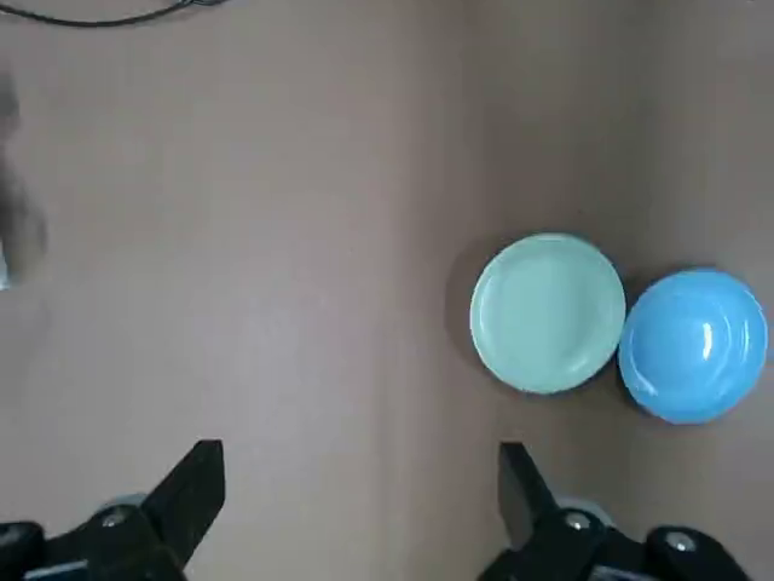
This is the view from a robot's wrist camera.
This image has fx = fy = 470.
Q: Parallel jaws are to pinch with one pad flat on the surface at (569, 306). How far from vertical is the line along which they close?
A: 2 degrees
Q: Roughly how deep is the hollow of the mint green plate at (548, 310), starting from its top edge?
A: 1.4 centimetres
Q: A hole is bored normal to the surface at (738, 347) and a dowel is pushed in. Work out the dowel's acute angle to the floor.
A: 72 degrees
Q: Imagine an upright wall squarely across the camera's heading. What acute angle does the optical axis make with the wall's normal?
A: 84 degrees
